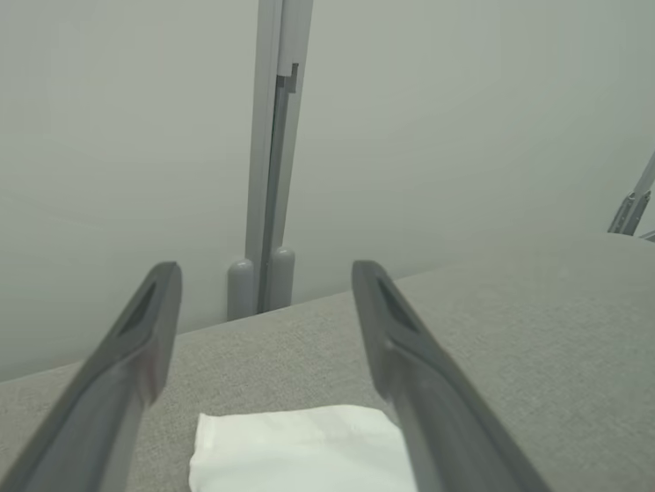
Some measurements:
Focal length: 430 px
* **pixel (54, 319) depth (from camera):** 506 mm
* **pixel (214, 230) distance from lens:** 571 mm
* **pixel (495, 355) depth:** 316 mm
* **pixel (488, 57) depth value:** 680 mm
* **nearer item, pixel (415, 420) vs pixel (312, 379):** pixel (415, 420)
